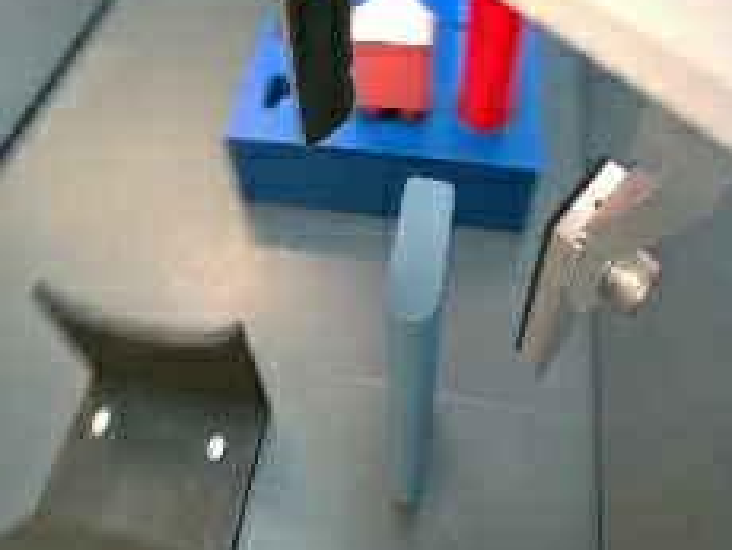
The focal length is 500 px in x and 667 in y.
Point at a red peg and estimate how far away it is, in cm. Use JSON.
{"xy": [491, 46], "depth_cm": 32.0}
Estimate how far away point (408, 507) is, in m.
0.29
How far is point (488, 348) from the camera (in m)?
0.34
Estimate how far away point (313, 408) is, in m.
0.32
